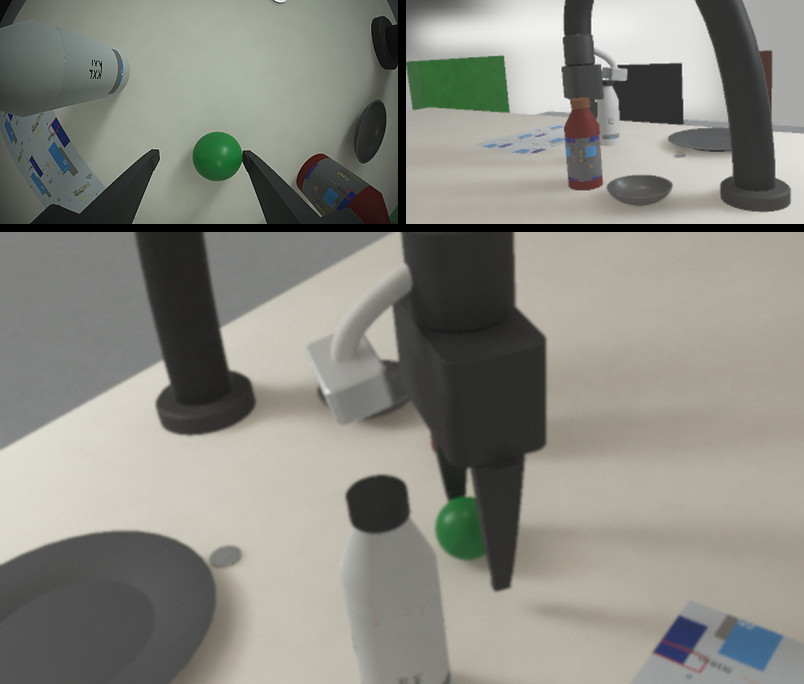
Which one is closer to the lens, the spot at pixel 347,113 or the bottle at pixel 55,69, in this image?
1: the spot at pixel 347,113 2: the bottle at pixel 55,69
2: the bottle at pixel 55,69
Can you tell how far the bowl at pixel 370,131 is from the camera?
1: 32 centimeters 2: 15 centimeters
2: 15 centimeters
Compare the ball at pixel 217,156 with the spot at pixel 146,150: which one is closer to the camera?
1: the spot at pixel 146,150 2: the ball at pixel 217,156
2: the ball at pixel 217,156
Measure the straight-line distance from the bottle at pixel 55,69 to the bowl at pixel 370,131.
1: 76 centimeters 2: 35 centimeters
2: 35 centimeters
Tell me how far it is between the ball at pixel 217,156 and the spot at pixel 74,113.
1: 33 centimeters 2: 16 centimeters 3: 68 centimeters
2: 16 centimeters
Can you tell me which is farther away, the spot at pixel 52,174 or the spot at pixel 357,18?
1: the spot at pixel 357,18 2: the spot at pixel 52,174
2: the spot at pixel 52,174
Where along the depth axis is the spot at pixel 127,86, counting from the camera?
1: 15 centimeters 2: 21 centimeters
1: 15 centimeters
